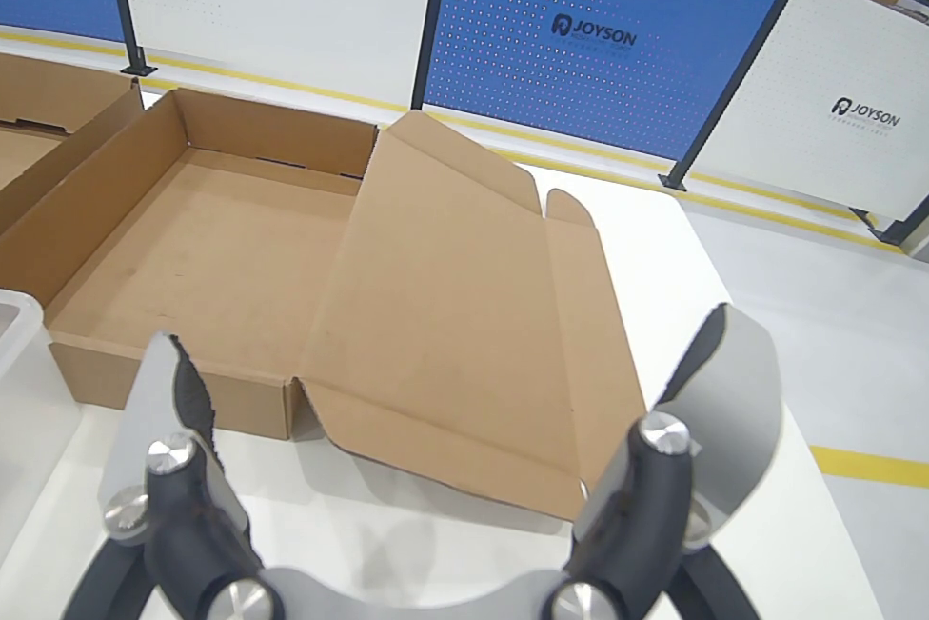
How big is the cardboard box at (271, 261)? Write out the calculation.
Actual span ≈ 48.0 cm
Edges: (36, 204), (627, 348)
Span in the image = √((627 - 36)² + (348 - 204)²) = 608 px
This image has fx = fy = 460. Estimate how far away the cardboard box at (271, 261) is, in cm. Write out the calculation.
Depth = focal length · actual span / span in the image = 460 · 48.0 / 608 = 36.3 cm
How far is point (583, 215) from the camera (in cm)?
52.3
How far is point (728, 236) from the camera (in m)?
2.10
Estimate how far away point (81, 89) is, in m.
0.45
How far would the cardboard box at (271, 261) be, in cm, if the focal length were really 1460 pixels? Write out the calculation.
Depth = focal length · actual span / span in the image = 1460 · 48.0 / 608 = 115.3 cm
